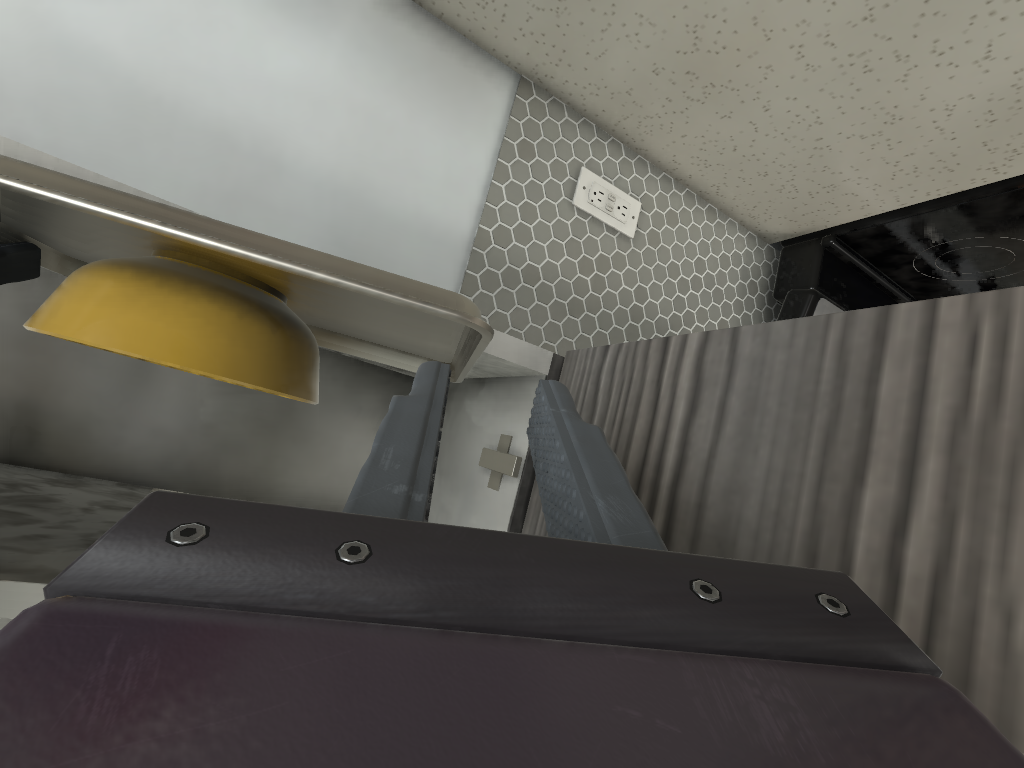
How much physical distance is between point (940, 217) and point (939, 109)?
0.797 feet

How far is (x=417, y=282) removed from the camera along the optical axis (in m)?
0.218

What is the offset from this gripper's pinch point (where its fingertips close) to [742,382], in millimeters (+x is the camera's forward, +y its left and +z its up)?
(27, -109, 7)

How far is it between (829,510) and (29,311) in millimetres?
630

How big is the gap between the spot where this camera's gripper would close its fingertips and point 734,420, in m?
0.108

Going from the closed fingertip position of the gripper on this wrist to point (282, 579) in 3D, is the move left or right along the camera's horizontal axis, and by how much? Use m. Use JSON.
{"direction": "left", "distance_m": 0.019}

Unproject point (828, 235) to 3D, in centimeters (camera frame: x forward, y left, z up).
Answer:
(88.9, -57.9, 27.2)

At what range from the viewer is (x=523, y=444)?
0.366 metres

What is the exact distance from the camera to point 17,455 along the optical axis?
443 millimetres

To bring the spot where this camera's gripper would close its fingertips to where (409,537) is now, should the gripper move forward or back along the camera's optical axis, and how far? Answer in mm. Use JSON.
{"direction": "back", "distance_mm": 116}

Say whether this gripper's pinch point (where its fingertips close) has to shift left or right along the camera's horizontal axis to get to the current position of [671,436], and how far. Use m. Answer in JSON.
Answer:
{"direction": "right", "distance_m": 0.087}

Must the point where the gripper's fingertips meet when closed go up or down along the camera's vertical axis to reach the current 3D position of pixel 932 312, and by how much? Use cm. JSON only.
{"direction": "up", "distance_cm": 2.9}

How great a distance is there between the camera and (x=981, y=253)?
2.719 feet

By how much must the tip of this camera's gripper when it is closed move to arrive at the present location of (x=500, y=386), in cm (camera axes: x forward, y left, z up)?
(24.3, 0.2, 0.4)

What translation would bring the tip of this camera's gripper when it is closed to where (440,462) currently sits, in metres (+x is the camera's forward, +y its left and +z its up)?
(0.311, 0.065, -0.074)

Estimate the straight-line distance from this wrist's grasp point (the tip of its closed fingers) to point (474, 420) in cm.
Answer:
27.2

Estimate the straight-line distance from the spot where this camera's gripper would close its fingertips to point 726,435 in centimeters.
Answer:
10.6

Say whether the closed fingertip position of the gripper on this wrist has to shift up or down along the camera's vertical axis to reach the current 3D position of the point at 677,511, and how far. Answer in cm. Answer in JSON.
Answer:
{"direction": "down", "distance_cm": 5.2}

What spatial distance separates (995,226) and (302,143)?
101.7 centimetres

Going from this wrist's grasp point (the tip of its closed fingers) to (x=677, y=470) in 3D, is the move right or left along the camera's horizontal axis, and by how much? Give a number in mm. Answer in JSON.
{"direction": "right", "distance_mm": 86}
